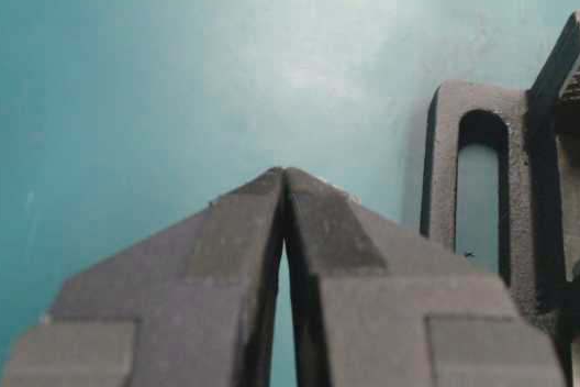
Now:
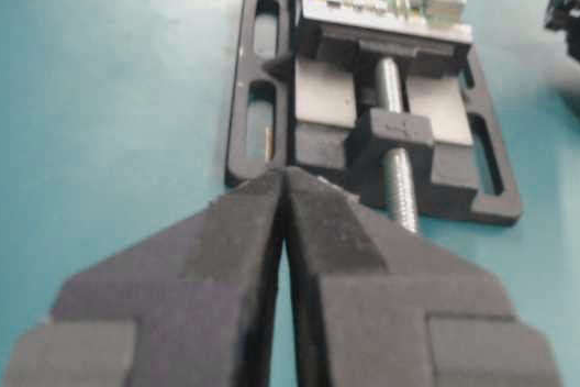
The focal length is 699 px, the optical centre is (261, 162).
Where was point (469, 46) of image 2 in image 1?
out of view
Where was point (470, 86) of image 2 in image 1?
out of view
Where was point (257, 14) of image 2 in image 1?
[460, 148]
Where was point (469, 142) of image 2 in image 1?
out of view
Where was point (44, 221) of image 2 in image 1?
out of view
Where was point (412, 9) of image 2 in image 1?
out of view
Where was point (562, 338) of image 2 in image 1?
out of view
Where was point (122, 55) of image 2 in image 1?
hidden
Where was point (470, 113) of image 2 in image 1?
out of view
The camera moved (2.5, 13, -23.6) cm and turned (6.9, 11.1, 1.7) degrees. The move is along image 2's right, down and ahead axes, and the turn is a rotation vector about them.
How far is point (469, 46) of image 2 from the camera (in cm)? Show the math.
Match in image 1: out of view, so can't triangulate
Estimated depth ≈ 41.0 cm
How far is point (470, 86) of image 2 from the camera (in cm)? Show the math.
Match in image 1: out of view, so can't triangulate
Estimated depth ≈ 46.9 cm
